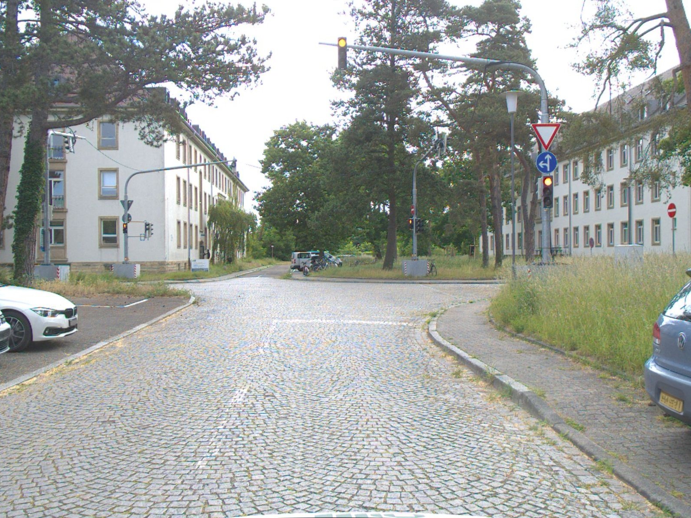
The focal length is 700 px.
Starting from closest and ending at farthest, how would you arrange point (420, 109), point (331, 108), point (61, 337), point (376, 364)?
point (376, 364) → point (61, 337) → point (420, 109) → point (331, 108)

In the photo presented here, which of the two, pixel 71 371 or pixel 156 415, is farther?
pixel 71 371

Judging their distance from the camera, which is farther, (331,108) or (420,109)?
(331,108)

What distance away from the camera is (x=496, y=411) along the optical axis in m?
7.19

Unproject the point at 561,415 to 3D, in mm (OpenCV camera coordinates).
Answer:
(2070, 1432, 6741)

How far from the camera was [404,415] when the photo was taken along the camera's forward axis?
681 centimetres

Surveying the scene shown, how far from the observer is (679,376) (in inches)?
214

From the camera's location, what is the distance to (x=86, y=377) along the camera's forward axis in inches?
356

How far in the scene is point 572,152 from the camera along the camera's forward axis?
74.5ft

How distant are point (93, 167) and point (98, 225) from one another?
415 centimetres

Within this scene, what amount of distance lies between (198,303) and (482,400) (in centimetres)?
1662

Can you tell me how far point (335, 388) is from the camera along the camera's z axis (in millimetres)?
8165

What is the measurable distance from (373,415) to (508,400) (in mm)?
1734

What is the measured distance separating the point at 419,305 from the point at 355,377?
1260 centimetres

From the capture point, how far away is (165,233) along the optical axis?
5209 cm

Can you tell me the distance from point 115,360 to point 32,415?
12.2 feet

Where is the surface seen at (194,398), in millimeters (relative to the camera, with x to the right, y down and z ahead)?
(-1641, 1447, 7551)

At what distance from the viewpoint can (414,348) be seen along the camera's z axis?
12.0 m

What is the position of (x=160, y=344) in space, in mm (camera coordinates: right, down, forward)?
(-3362, 1484, 12599)

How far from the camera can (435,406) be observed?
7.24 m

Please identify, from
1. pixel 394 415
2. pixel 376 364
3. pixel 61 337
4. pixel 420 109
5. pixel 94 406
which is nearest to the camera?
pixel 394 415

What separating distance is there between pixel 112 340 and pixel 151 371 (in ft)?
14.4

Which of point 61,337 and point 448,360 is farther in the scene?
point 61,337
